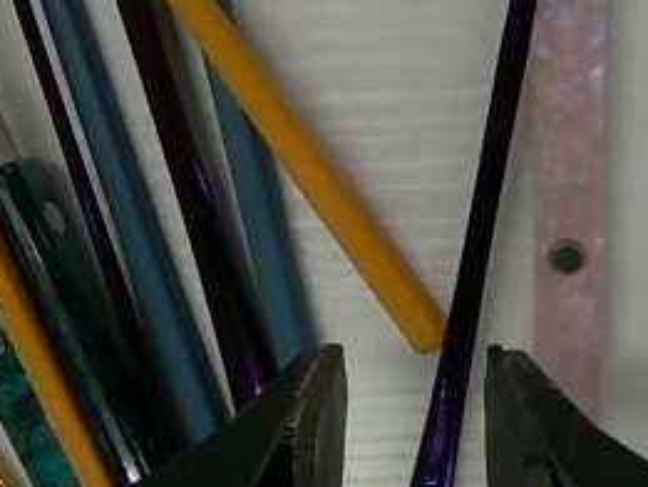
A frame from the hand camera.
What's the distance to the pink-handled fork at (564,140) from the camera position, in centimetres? 16.0 centimetres
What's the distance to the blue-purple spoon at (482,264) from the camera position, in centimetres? 16.7 centimetres
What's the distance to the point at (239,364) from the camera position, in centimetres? 17.9 centimetres
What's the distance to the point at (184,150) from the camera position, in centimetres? 17.3 centimetres
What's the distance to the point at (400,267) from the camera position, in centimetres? 17.0 centimetres
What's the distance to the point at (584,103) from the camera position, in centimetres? 15.8 centimetres
